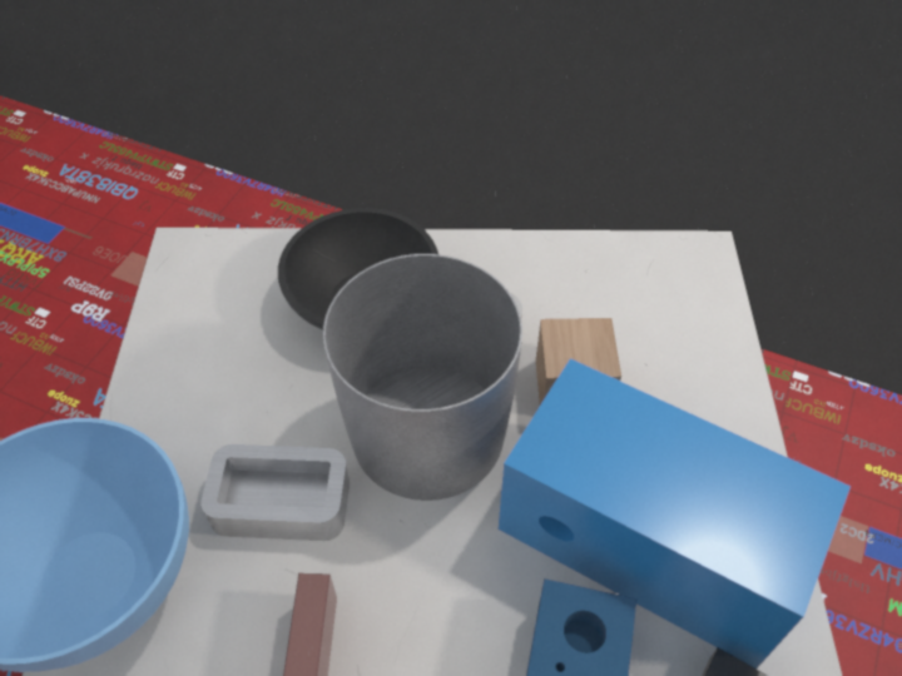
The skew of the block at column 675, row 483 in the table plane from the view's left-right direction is 31 degrees.
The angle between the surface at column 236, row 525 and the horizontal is 89 degrees.
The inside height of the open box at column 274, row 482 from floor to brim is 1.6 cm.
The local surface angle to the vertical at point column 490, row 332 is 2 degrees.
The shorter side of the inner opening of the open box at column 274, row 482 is 3.0 cm.
